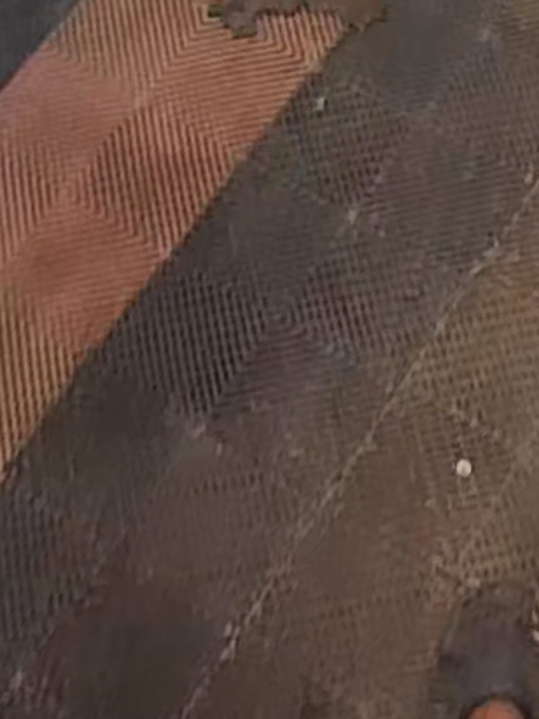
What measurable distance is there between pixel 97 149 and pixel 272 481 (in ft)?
2.060

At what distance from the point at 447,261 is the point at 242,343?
13.05 inches

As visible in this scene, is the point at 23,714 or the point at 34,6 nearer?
the point at 23,714

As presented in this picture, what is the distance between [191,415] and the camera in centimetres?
149.2

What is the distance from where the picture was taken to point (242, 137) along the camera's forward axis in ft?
5.519

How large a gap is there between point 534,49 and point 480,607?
930 mm

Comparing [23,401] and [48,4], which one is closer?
[23,401]

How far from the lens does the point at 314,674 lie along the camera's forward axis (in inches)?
53.16

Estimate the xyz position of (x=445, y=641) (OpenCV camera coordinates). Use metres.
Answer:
(0.224, 0.359, 1.300)

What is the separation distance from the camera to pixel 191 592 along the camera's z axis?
1.404 meters

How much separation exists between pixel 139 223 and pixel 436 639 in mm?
780

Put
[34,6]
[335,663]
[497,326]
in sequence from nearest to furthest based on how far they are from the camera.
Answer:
[335,663] → [497,326] → [34,6]

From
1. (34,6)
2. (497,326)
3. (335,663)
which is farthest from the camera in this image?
(34,6)

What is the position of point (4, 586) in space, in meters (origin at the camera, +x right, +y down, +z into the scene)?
(-0.363, 0.314, 1.463)

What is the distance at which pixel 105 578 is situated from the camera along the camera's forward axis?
1430 millimetres

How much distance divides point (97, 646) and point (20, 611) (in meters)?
0.122

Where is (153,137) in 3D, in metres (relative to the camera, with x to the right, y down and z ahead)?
(-0.186, -0.359, 1.708)

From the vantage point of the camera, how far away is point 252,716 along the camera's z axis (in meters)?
1.345

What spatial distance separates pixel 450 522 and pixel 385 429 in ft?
0.529

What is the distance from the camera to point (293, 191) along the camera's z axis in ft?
5.349

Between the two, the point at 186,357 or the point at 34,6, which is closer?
the point at 186,357

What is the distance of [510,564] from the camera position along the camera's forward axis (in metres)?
1.364

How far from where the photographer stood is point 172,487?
1.451 meters
